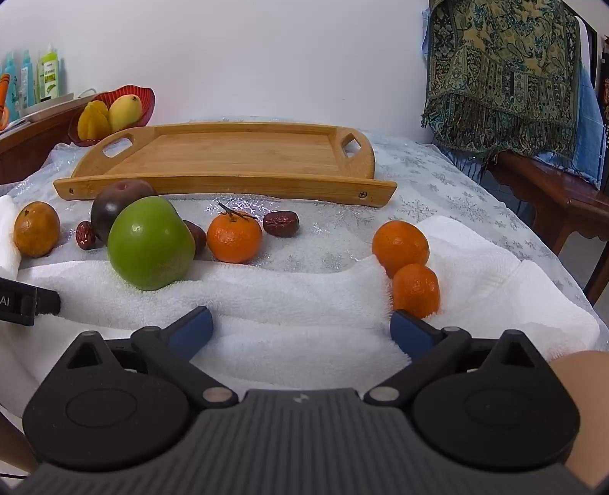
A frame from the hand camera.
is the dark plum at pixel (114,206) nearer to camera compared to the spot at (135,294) No
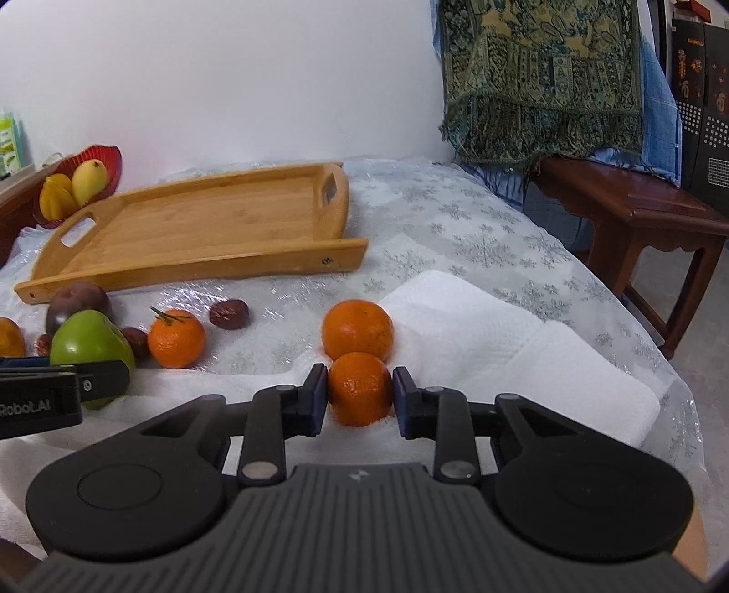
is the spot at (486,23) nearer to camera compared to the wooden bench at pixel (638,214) No
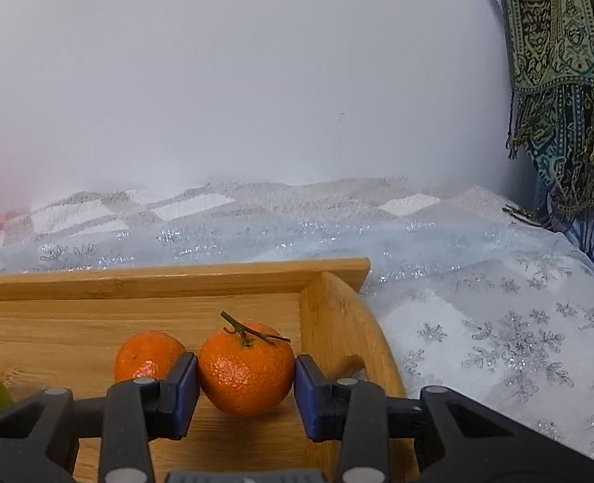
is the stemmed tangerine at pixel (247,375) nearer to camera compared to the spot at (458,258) Yes
